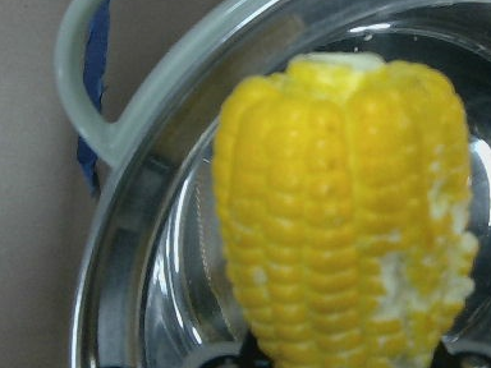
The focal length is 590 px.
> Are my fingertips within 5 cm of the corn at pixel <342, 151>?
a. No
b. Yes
a
